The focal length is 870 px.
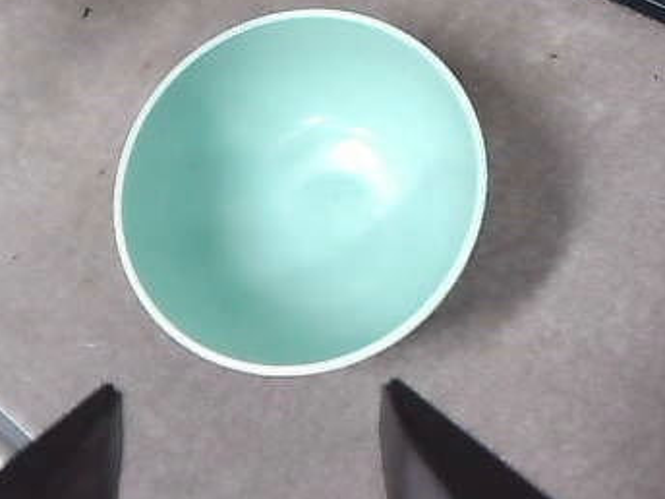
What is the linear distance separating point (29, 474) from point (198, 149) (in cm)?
23.1

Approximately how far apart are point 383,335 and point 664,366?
3.59 inches

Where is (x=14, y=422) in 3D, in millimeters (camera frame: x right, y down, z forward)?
(-124, 68, 334)

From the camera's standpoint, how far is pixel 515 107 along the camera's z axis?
321 millimetres

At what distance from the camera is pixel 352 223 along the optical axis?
322 millimetres

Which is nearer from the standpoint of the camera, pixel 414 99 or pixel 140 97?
pixel 414 99

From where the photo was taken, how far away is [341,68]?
1.022ft

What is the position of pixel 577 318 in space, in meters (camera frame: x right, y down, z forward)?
(0.080, 0.022, 0.298)

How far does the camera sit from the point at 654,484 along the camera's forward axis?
0.919 ft

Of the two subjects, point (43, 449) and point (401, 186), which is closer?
point (43, 449)

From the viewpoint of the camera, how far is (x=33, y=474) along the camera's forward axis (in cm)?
9.3

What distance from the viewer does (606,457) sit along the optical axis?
0.285m

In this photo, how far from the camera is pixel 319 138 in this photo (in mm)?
328

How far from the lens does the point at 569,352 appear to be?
0.970 feet

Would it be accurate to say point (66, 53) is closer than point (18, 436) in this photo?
No

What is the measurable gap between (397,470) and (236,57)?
0.723 ft

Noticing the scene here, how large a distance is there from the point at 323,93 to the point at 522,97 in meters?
0.072

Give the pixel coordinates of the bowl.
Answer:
(300, 192)
